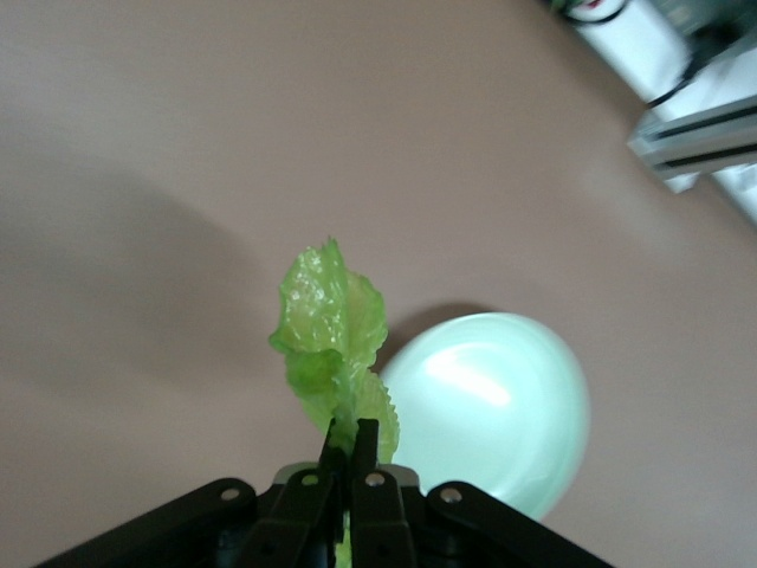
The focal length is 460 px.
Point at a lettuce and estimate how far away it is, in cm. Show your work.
Pixel: (332, 337)
Opposite edges: (318, 249), (342, 447)
Apparent span = √((342 − 318)² + (447 − 249)²) = 199 px
Physical span ≈ 6.5 cm
Depth = focal length × physical span / apparent span = 460 × 6.5 / 199 = 15.0 cm
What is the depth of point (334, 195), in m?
0.348
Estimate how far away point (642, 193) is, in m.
0.439
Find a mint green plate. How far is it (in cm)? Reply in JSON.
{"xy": [491, 414], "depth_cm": 39.5}
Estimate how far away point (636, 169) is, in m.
0.434
